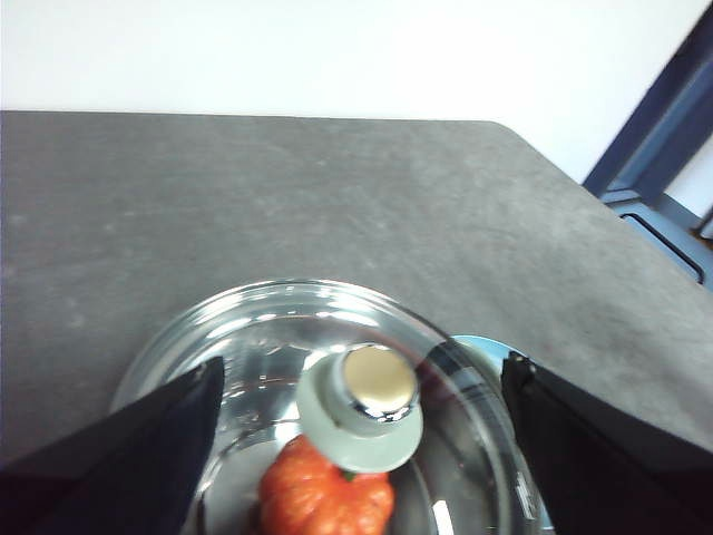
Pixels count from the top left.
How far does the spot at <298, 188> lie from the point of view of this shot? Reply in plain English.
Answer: 699 mm from the camera.
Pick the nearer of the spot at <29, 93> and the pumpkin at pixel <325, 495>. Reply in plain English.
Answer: I'd say the pumpkin at pixel <325, 495>.
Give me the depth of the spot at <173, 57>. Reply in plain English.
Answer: The spot at <173, 57> sits about 674 mm away.
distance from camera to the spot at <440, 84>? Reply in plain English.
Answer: Close to 986 mm.
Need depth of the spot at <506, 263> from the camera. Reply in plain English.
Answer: Somewhere near 737 mm.
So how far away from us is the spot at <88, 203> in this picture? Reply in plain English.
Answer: Maybe 546 mm.
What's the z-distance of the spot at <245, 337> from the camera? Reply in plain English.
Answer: Somewhere near 335 mm.
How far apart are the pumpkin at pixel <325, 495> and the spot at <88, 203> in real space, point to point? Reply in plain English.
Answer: I'd say 431 mm.
